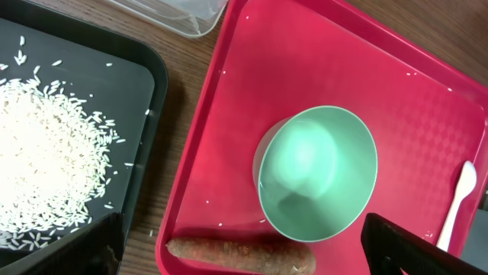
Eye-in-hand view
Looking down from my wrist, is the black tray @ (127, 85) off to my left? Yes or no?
Yes
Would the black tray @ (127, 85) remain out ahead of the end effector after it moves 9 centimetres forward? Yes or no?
Yes
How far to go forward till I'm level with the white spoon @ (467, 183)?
Approx. 20 centimetres
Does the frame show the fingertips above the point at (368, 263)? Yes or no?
Yes
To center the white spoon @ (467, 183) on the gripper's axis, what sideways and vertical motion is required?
Right: 31 centimetres, down: 13 centimetres
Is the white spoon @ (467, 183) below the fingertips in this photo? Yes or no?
No
